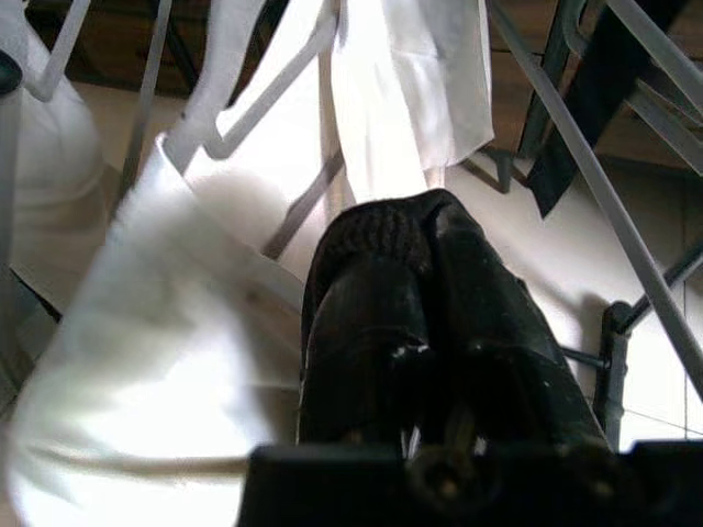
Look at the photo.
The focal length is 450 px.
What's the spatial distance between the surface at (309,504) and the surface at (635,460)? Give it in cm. About 4 centimeters apart.
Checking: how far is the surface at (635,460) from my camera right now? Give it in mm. 57 millimeters from the camera.
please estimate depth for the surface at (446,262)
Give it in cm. 7 centimeters.
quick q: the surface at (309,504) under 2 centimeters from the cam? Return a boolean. false
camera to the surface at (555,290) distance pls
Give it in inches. It's about 30 inches away.
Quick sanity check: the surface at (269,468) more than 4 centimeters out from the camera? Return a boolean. true
